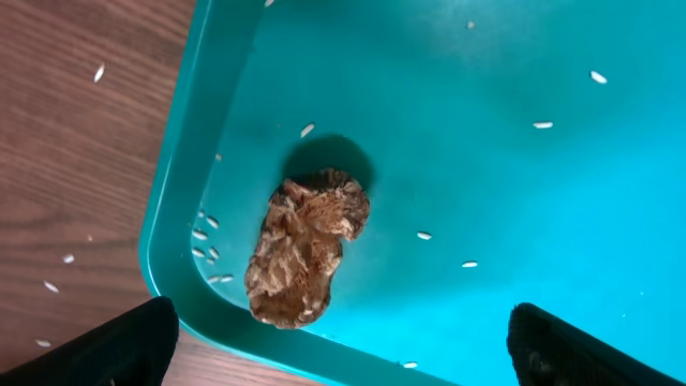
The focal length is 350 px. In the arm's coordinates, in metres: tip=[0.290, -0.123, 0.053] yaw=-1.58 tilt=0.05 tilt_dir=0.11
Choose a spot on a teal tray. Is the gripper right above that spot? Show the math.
Teal tray: pixel (551, 203)
Going straight down, the gripper lands at: (343, 237)
Offset right in the image ≈ 0.086 m
Offset up in the image ≈ 0.010 m
Image right, in the arm's axes = (cos(yaw), sin(yaw)) = (cos(-1.58), sin(-1.58)) = (-0.009, -1.000)
Image up, in the arm's axes = (-sin(yaw), cos(yaw)) = (1.000, -0.009)
Move = offset right * image right + offset up * image up = 0.086 * (-0.009, -1.000) + 0.010 * (1.000, -0.009) = (0.009, -0.086) m
New position = tip + move = (0.290, -0.123) + (0.009, -0.086) = (0.299, -0.209) m
Length of the move = sqrt(0.009^2 + (-0.086)^2) = 0.086 m
Lined up (within 0.02 m)? 0.086 >= 0.02, so no
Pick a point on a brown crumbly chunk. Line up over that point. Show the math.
Brown crumbly chunk: pixel (317, 213)
Going straight down, the gripper lands at: (343, 237)
Offset right in the image ≈ -0.010 m
Offset up in the image ≈ 0.008 m
Image right, in the arm's axes = (cos(yaw), sin(yaw)) = (cos(-1.58), sin(-1.58)) = (-0.009, -1.000)
Image up, in the arm's axes = (-sin(yaw), cos(yaw)) = (1.000, -0.009)
Move = offset right * image right + offset up * image up = -0.010 * (-0.009, -1.000) + 0.008 * (1.000, -0.009) = (0.008, 0.010) m
New position = tip + move = (0.290, -0.123) + (0.008, 0.010) = (0.298, -0.113) m
Length of the move = sqrt(0.008^2 + 0.010^2) = 0.013 m
Lined up before moving (within 0.02 m)? 0.013 < 0.02, so yes
